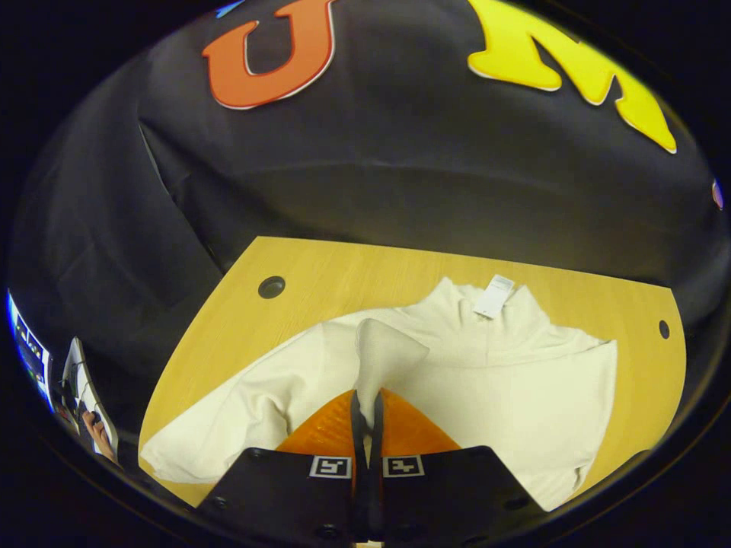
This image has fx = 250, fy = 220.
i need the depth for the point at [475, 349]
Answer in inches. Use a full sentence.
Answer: The range from the camera to the point at [475, 349] is 11.4 in.
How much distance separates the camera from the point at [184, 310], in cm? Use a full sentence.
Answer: The point at [184, 310] sits 64.4 cm from the camera.
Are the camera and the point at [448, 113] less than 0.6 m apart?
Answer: yes
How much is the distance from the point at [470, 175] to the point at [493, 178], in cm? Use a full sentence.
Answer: distance from the point at [470, 175] to the point at [493, 178] is roughly 3.6 cm
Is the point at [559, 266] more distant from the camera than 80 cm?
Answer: no
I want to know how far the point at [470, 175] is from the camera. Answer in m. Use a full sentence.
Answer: The point at [470, 175] lies at roughly 0.307 m from the camera.
